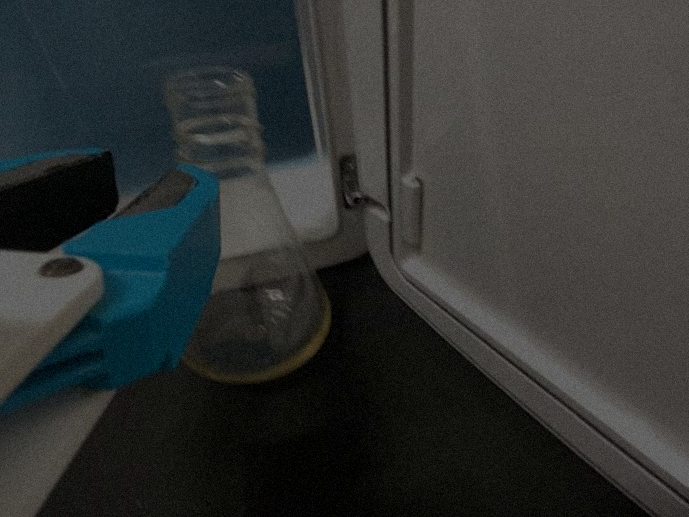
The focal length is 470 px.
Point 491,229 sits 19.0 cm from the camera.
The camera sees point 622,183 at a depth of 13.6 cm.
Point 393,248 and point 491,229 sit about 7.1 cm from each other.
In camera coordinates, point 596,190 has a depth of 14.3 cm.
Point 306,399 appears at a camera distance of 24.0 cm.
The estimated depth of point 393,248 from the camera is 25.3 cm.
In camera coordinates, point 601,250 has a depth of 15.1 cm.
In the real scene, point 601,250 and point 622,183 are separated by 2.4 cm, point to point.
